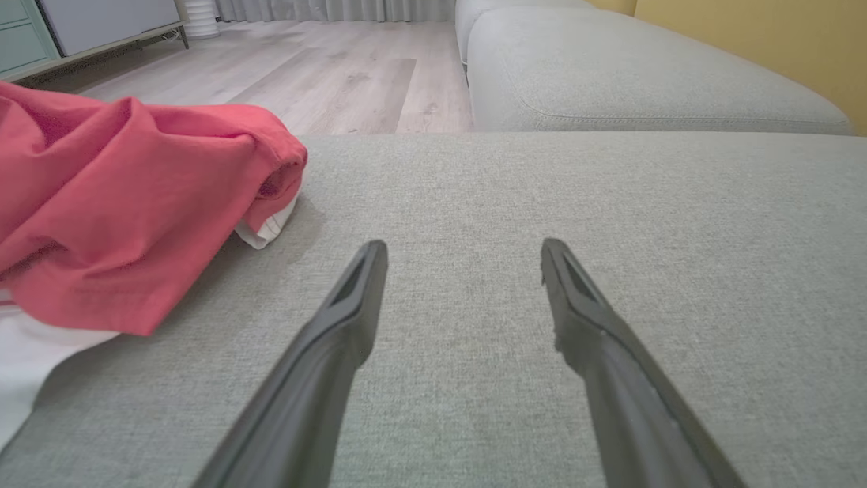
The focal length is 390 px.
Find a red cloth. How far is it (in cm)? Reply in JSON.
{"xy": [108, 188], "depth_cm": 15.0}
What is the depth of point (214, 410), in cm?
14.8
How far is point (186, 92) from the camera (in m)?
1.64
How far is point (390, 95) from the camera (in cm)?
163.5
